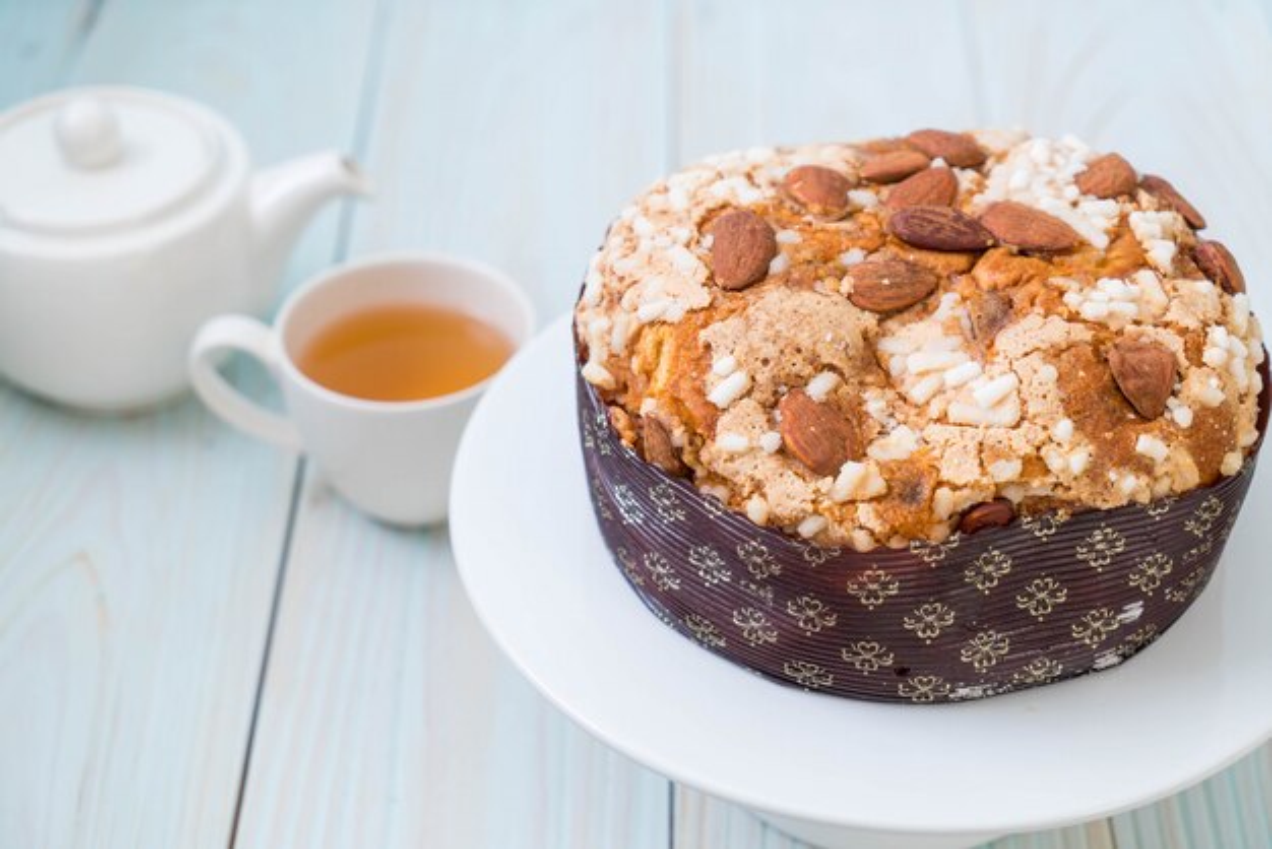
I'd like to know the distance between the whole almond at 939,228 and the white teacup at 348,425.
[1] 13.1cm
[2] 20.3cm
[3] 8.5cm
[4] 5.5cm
2

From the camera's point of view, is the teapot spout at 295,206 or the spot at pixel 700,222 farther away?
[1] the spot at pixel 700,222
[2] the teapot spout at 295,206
2

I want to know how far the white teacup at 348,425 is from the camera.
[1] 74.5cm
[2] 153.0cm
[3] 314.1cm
1

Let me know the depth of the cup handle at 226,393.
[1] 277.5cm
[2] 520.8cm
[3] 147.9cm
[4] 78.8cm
4

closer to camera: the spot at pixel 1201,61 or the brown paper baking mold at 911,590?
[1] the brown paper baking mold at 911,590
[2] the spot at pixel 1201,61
1

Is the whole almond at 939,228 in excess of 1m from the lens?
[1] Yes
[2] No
2

